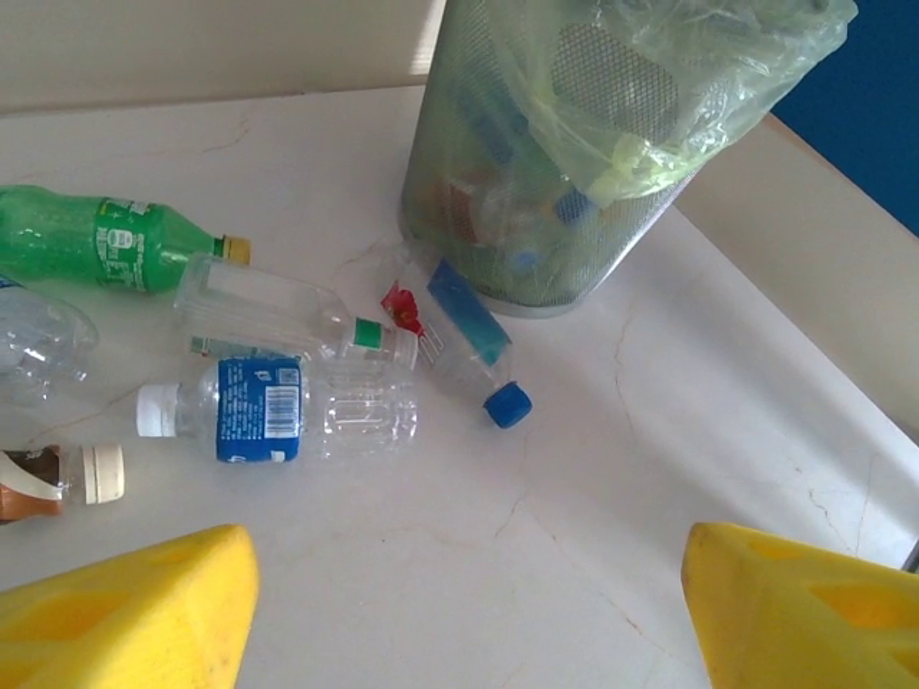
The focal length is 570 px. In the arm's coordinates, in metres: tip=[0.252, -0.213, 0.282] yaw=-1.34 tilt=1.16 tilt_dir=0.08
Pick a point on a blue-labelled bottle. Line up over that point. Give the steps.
Blue-labelled bottle: at (266, 411)
Going straight down, the gripper lands: below the picture
Gap right in the picture ≈ -0.050 m
Gap up in the picture ≈ 0.141 m
Picture right, in the arm's axes = (cos(yaw), sin(yaw)) = (cos(-1.34), sin(-1.34)) = (0.229, -0.973)
Picture up, in the arm's axes = (-sin(yaw), cos(yaw)) = (0.973, 0.229)
Move = gap right × picture right + gap up × picture up = -0.050 × (0.229, -0.973) + 0.141 × (0.973, 0.229) = (0.126, 0.081) m
New position = tip + move = (0.252, -0.213) + (0.126, 0.081) = (0.378, -0.132) m
Distance to move = √(0.126² + 0.081²) = 0.150 m
Lined up before the move (within 0.02 m)? 0.150 ≥ 0.02, so no
